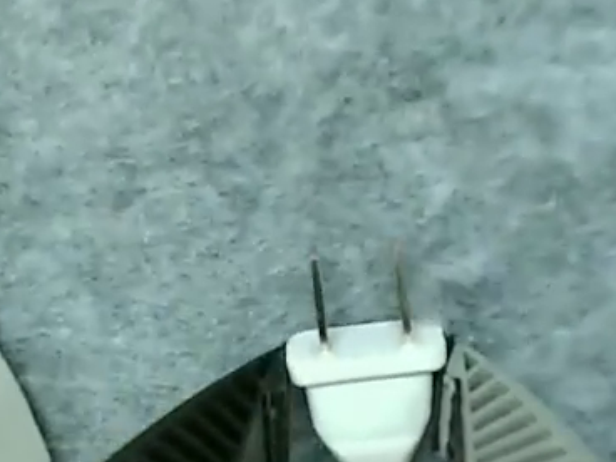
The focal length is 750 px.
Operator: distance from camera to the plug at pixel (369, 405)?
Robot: 116 millimetres.
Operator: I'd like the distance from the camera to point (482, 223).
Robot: 116 millimetres.
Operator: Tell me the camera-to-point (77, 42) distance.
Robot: 110 millimetres.
